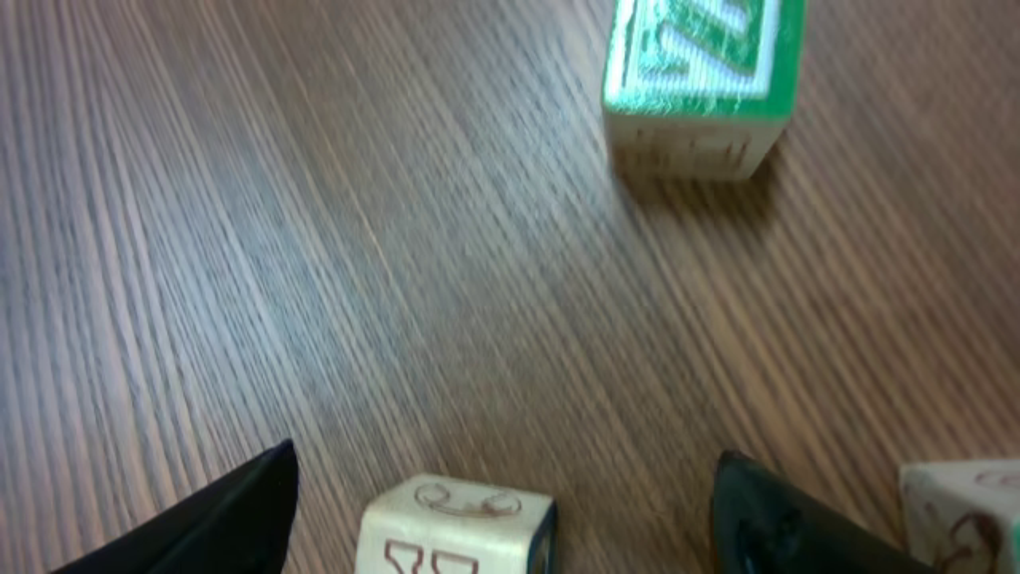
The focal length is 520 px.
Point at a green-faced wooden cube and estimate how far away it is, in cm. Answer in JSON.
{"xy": [703, 61], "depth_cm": 8.4}
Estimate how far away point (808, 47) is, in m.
0.109
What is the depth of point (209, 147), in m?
0.146
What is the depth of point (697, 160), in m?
0.101
